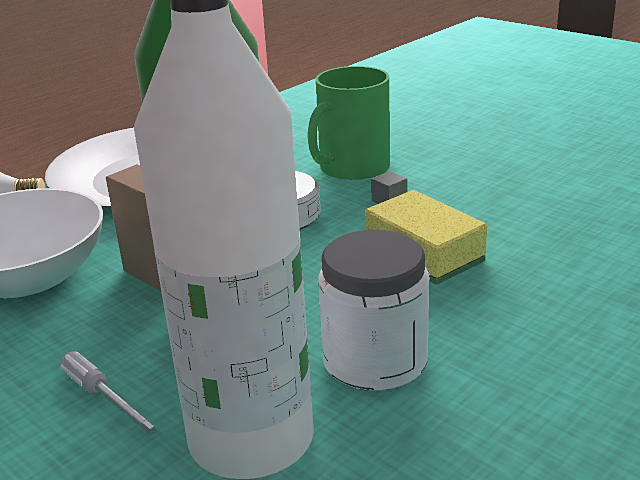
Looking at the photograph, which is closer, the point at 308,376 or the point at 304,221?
the point at 308,376

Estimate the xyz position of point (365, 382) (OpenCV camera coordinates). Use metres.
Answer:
(0.033, 0.103, 0.598)

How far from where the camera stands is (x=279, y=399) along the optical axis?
0.516m

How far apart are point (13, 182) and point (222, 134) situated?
53.2 centimetres

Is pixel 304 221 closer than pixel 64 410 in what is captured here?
No

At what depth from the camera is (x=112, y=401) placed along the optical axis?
59.7cm

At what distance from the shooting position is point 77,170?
3.160 feet

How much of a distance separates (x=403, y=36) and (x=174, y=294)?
11.649 ft

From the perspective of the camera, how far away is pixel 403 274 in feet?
1.851

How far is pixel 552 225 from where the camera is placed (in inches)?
32.05

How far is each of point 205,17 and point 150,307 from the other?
35.8 cm

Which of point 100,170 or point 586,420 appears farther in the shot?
point 100,170

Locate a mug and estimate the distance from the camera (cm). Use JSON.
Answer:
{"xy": [351, 122], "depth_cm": 89.6}

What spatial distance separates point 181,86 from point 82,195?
1.353 ft

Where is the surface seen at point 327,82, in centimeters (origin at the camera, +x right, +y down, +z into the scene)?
(0.9, -18.0, 94.3)

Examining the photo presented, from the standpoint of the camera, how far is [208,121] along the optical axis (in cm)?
42.5

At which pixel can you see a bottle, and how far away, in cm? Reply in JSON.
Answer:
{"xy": [227, 245], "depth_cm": 45.3}

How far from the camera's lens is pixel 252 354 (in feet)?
1.612

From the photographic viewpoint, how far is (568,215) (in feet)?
2.725
